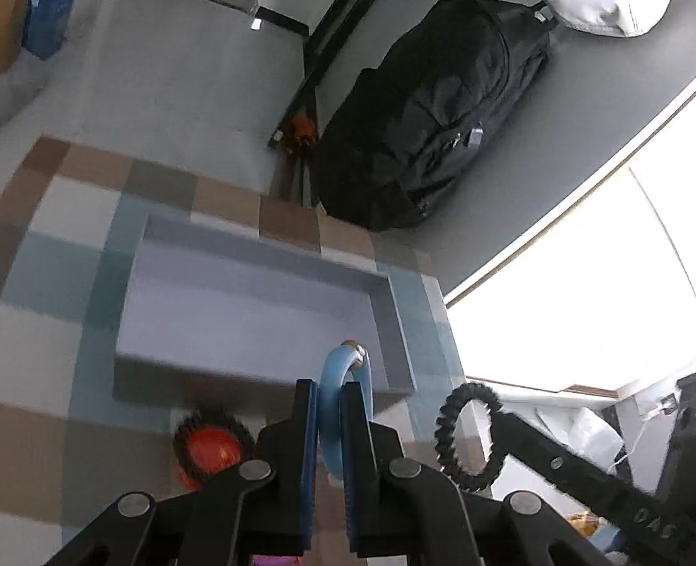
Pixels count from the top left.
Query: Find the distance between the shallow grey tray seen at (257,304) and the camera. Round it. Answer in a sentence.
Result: The z-distance from the camera to the shallow grey tray seen at (257,304) is 29 cm.
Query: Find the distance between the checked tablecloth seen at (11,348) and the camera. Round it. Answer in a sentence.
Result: The z-distance from the camera to the checked tablecloth seen at (11,348) is 16 cm.
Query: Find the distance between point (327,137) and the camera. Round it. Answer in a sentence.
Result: The z-distance from the camera to point (327,137) is 69 cm.
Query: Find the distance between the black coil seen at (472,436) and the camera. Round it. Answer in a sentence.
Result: The z-distance from the camera to the black coil seen at (472,436) is 33 cm.
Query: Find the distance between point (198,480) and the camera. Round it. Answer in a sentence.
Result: The z-distance from the camera to point (198,480) is 18 cm.
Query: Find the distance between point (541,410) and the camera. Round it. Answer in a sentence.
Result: The z-distance from the camera to point (541,410) is 120 cm.
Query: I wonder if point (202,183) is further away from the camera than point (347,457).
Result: yes
